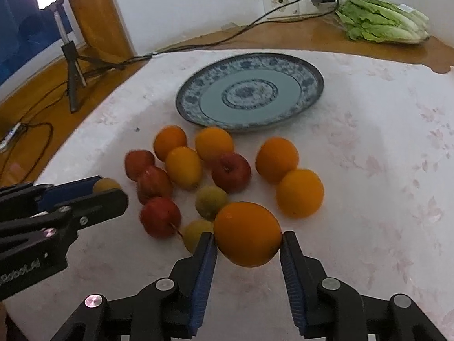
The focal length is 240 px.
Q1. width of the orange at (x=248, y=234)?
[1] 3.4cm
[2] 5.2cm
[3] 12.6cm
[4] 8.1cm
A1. [1] 3.4cm

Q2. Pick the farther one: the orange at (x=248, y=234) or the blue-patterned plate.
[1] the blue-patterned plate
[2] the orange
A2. [1] the blue-patterned plate

